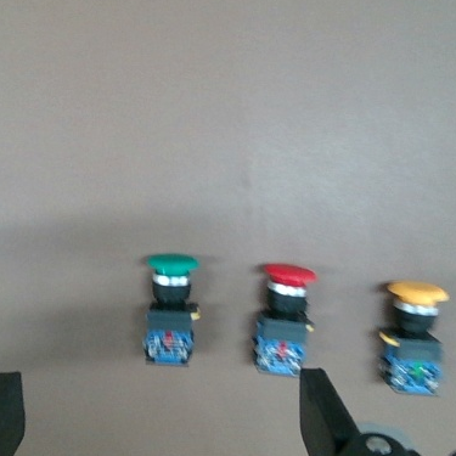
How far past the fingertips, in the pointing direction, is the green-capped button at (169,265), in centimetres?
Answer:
17.3 centimetres
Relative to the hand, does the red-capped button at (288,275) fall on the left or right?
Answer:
right
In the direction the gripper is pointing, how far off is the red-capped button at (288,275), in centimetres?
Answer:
17.2 centimetres
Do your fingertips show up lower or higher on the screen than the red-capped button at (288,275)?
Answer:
lower
